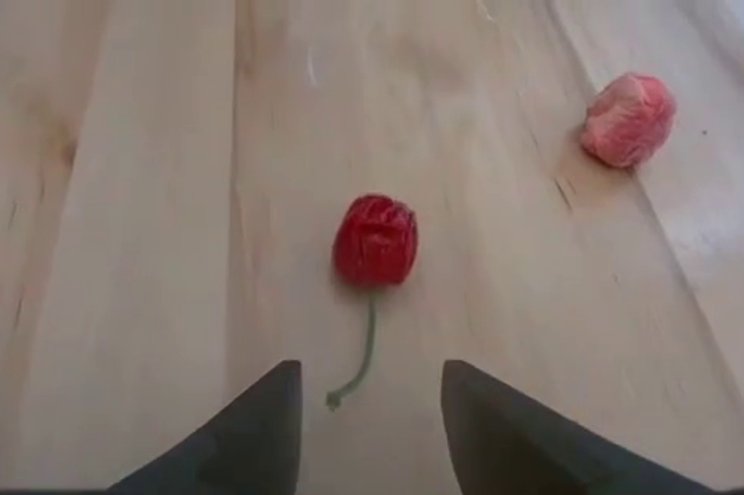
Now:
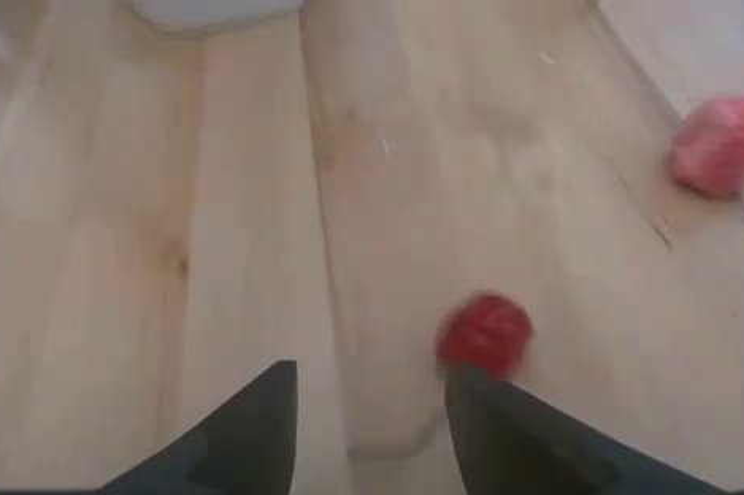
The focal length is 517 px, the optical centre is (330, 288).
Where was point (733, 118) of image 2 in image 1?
[642, 93]
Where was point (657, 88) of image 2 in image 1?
[580, 61]
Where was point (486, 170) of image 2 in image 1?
[409, 107]
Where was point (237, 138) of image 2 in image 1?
[150, 28]
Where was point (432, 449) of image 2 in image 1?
[315, 370]
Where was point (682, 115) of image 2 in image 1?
[598, 90]
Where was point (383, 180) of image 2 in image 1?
[304, 99]
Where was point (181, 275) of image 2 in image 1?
[65, 161]
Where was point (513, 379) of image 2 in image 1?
[405, 311]
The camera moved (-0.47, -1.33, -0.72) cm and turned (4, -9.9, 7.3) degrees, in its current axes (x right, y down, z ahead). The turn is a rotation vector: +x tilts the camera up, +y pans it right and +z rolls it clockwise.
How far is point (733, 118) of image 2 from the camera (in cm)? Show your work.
In image 1: (642, 93)
Lens distortion: small
Without the rotation = (642, 93) rotated by (-4, 9.9, -7.3) degrees = (738, 64)
Disparity in y = 64 - 118 = -54 px
Pixels from centre = 64 - 288 = -224 px
Depth = (focal length × move down - pixels from centre × move ahead) / disparity = (517 × (-1.33) - (-224) × (-0.72)) / (-54) = (-687.61 - 161.28) / (-54) = -848.89 / (-54) = 15.7 cm
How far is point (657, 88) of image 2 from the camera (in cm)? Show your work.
In image 1: (580, 61)
Lens distortion: small
Without the rotation = (580, 61) rotated by (-4, 9.9, -7.3) degrees = (658, 45)
Disparity in y = 45 - 88 = -43 px
Pixels from centre = 45 - 288 = -243 px
Depth = (focal length × move down - pixels from centre × move ahead) / disparity = (517 × (-1.33) - (-243) × (-0.72)) / (-43) = (-687.61 - 174.96) / (-43) = -862.57 / (-43) = 20.1 cm
